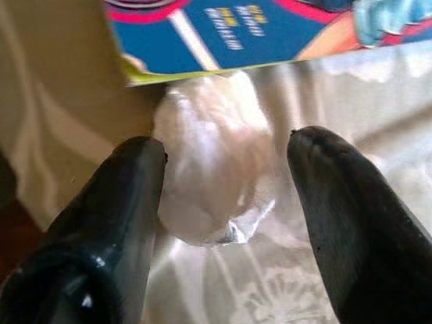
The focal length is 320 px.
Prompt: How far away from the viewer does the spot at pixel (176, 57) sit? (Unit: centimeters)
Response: 9.4 centimetres

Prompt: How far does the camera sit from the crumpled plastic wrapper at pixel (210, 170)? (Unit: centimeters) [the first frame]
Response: 9.9 centimetres

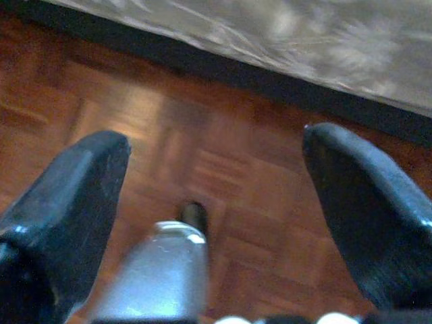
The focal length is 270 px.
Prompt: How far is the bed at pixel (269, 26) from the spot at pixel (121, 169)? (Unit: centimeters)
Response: 33.7 centimetres

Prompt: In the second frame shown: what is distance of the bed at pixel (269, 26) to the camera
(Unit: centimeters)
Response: 35.8 centimetres

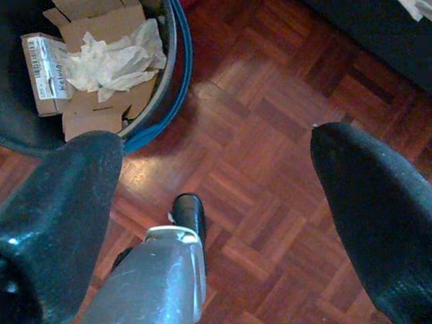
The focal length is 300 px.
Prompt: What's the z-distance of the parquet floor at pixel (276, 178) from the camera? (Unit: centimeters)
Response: 63.9 centimetres

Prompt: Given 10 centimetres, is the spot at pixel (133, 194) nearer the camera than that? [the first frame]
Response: Yes

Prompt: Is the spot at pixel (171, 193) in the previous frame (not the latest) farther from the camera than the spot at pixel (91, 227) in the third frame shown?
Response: Yes

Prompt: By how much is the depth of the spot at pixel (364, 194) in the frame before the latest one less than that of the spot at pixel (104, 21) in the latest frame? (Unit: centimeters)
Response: 40.6 centimetres

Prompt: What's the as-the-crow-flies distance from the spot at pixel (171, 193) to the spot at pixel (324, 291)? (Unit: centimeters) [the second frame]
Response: 45.2 centimetres

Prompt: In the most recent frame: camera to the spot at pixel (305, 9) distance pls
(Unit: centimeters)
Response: 63.3 centimetres

